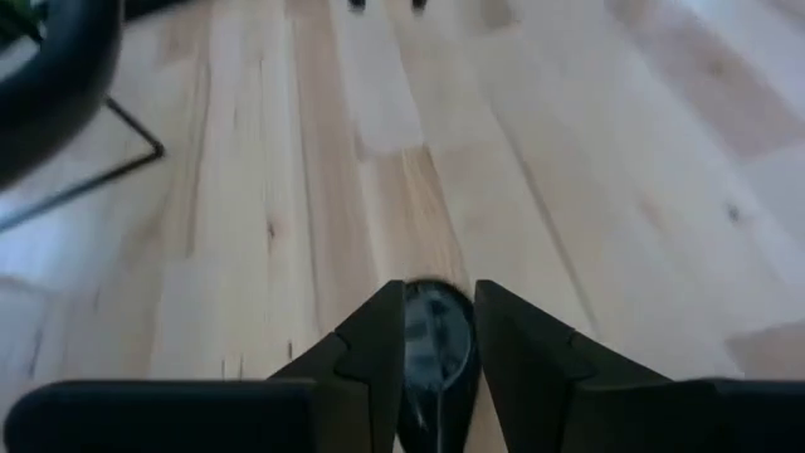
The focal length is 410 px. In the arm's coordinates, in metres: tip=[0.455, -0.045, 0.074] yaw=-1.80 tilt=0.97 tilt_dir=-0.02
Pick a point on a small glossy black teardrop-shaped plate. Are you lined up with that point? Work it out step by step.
Small glossy black teardrop-shaped plate: pixel (443, 363)
Spot straight below the gripper: (485, 374)
Error right in the picture ≈ -0.017 m
Error up in the picture ≈ 0.005 m
Picture right, in the arm's axes = (cos(yaw), sin(yaw)) = (cos(-1.80), sin(-1.80)) = (-0.227, -0.974)
Picture up, in the arm's axes = (-sin(yaw), cos(yaw)) = (0.974, -0.227)
Move = error right × picture right + error up × picture up = -0.017 × (-0.227, -0.974) + 0.005 × (0.974, -0.227) = (0.009, 0.015) m
Target = tip + move = (0.455, -0.045) + (0.009, 0.015) = (0.464, -0.030) m
Length of the move = √(0.009² + 0.015²) = 0.017 m
Lined up (within 0.02 m)? 0.017 < 0.02, so yes
